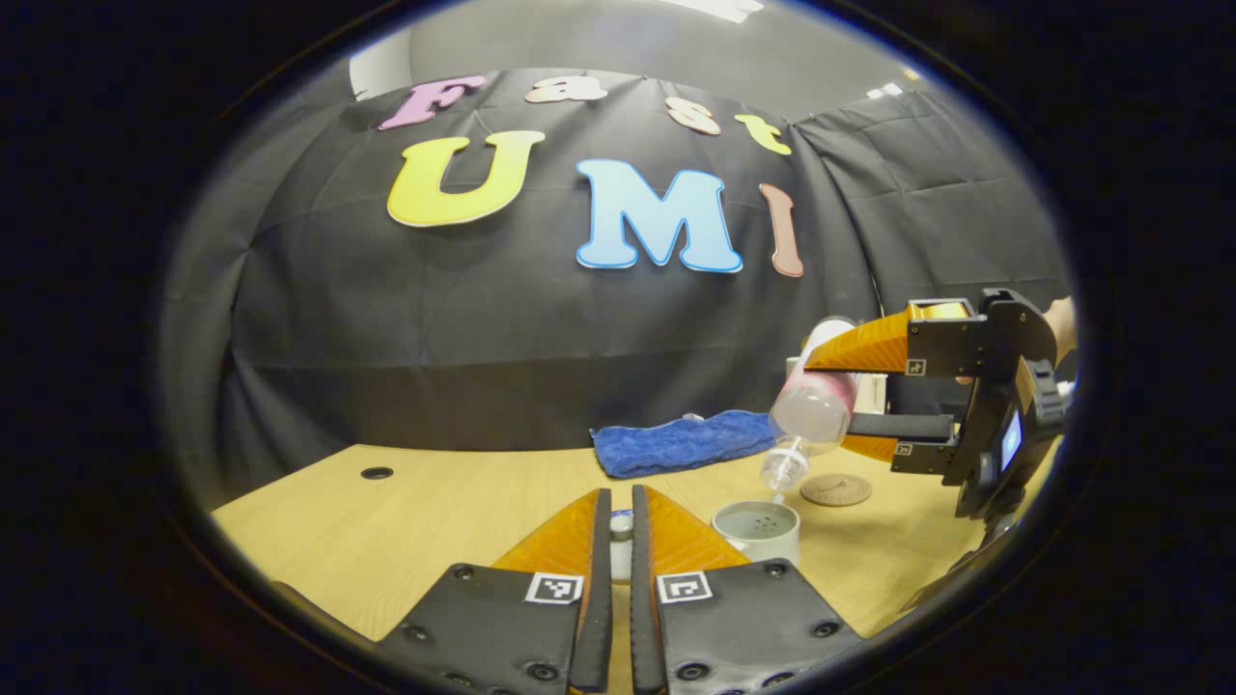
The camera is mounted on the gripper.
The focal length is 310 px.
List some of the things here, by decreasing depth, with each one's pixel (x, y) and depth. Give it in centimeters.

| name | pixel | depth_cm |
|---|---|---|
| brown letter I | [786, 260] | 70.9 |
| blue letter M | [619, 192] | 58.8 |
| blue towel | [680, 444] | 49.7 |
| yellow letter U | [415, 199] | 46.1 |
| round wooden coaster | [825, 489] | 28.1 |
| white mug | [760, 531] | 16.3 |

